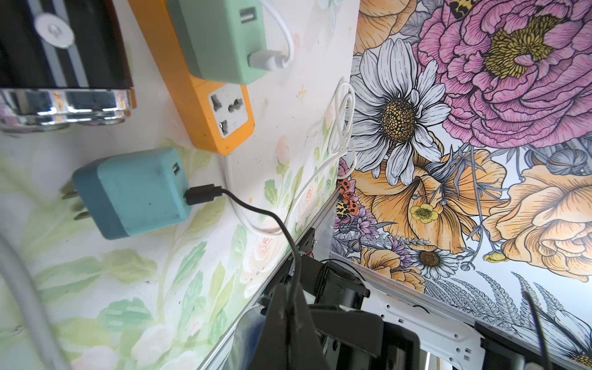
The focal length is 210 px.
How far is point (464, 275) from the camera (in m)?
0.595
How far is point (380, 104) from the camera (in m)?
0.545
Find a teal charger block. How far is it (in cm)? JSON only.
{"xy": [219, 27], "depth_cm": 10.0}
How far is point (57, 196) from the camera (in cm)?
11.3
